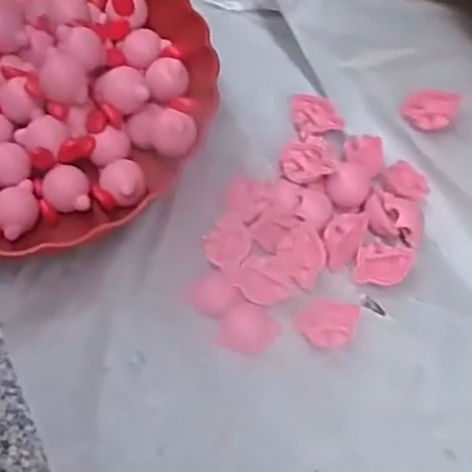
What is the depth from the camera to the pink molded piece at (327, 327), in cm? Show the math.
Edges: (295, 319), (357, 319)
Actual size across the line of sight ≈ 3.6 cm
Size in the image = 357 - 295 = 62 px
Focal length ≈ 640 px
Distance from the camera = focal length · actual size / size in the image = 640 · 3.6 / 62 = 37.2 cm
